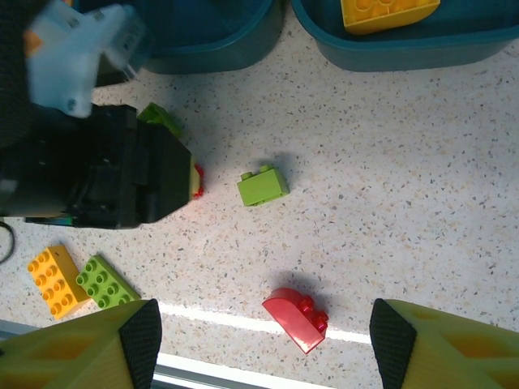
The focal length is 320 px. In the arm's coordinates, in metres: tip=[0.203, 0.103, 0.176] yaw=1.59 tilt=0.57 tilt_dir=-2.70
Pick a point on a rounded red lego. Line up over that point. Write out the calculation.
Rounded red lego: pixel (296, 318)
Spot straight below the gripper: (317, 251)
Offset right in the image ≈ -0.013 m
Offset up in the image ≈ -0.045 m
Image right, in the arm's axes = (cos(yaw), sin(yaw)) = (cos(1.59), sin(1.59)) = (-0.019, 1.000)
Image up, in the arm's axes = (-sin(yaw), cos(yaw)) = (-1.000, -0.019)
Move = offset right × image right + offset up × image up = -0.013 × (-0.019, 1.000) + (-0.045) × (-1.000, -0.019) = (0.045, -0.012) m
New position = tip + move = (0.203, 0.103) + (0.045, -0.012) = (0.248, 0.091) m
Length of the move = √(0.045² + (-0.012)²) = 0.047 m
Already lined up (within 0.02 m)? 0.047 ≥ 0.02, so no
